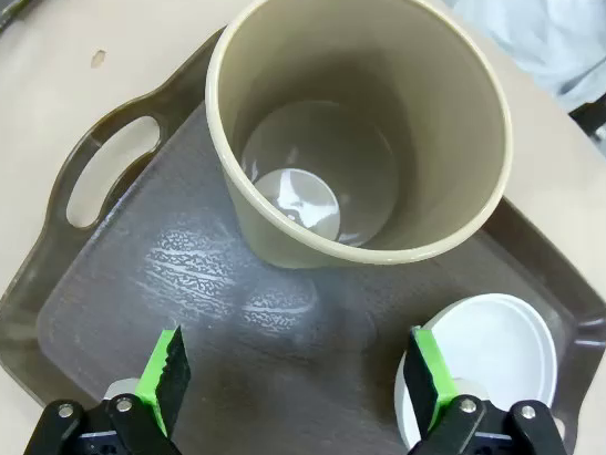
Q: Estimate how far from the lens the white bowl seen at (x=507, y=352) is.
(A) 24 cm (B) 13 cm
A: A
Q: Give me the range from the camera to the surface at (x=119, y=227).
(A) 103 cm (B) 24 cm (C) 39 cm (D) 63 cm
A: B
Q: Depth-wise, which is further back, the surface at (x=348, y=435) or the surface at (x=502, y=189)?
(A) the surface at (x=348, y=435) (B) the surface at (x=502, y=189)
A: A
Q: depth check: the surface at (x=126, y=32) vs the surface at (x=515, y=95), which is farther
(A) the surface at (x=126, y=32) (B) the surface at (x=515, y=95)
A: B
Q: Find the distance between the white bowl seen at (x=507, y=352) and the surface at (x=119, y=227).
(A) 17 cm (B) 27 cm
A: B
Q: Estimate the camera's range to the surface at (x=8, y=306).
(A) 20 cm (B) 30 cm (C) 13 cm
A: A
Q: Range to the surface at (x=366, y=388)?
(A) 16 cm (B) 38 cm (C) 25 cm (D) 11 cm
A: C
Q: The surface at (x=8, y=306) and the surface at (x=502, y=189): distance?
(A) 26 cm (B) 13 cm
A: A
